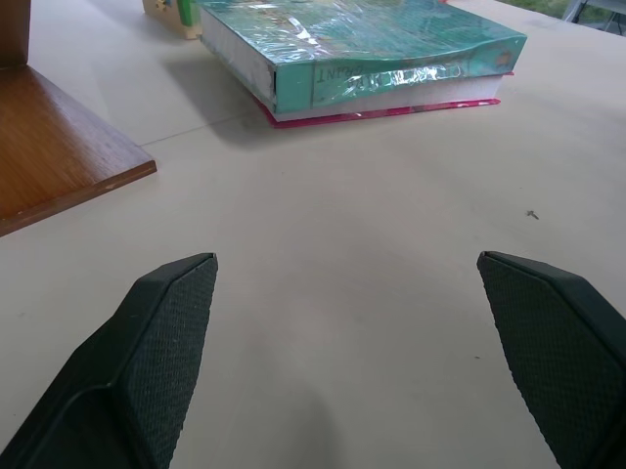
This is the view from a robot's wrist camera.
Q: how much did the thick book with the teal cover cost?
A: i can't tell its price from the photo.
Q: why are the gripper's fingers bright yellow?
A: they're not yellow, they're black.
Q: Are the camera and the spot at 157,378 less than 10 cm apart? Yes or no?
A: Yes
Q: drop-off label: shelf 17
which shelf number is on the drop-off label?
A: shelf 17
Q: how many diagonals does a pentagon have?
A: a pentagon has five diagonals.
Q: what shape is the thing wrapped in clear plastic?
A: it's a thick rectangular block shape.
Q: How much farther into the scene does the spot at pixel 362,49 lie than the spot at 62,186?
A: 7.8 cm
